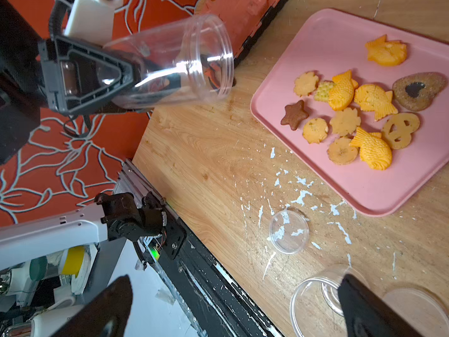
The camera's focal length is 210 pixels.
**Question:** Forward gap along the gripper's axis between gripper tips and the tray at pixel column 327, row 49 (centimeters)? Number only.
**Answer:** 36.4

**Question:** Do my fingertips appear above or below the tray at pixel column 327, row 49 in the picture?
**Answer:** below

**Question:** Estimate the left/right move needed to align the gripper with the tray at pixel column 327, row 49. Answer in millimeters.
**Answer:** 161 to the right

